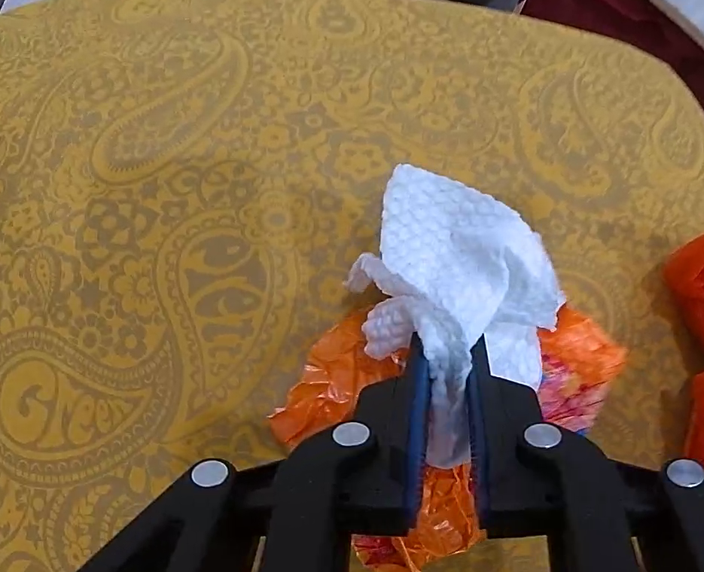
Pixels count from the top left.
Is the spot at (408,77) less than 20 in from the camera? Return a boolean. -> True
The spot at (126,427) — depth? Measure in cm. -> 17.1 cm
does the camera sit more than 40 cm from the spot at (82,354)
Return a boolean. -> False
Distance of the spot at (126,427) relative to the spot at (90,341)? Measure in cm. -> 4.2 cm
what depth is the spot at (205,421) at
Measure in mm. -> 176 mm
